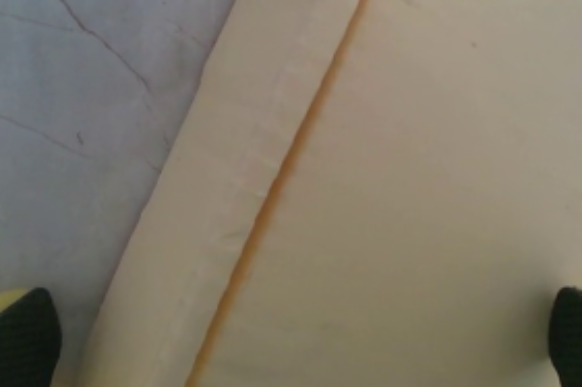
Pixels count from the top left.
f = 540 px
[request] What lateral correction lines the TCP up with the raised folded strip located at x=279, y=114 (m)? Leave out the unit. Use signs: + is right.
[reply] -0.003
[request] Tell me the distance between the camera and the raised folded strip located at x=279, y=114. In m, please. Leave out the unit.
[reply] 0.068
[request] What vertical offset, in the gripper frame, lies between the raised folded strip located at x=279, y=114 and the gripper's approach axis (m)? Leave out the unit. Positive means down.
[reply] -0.043
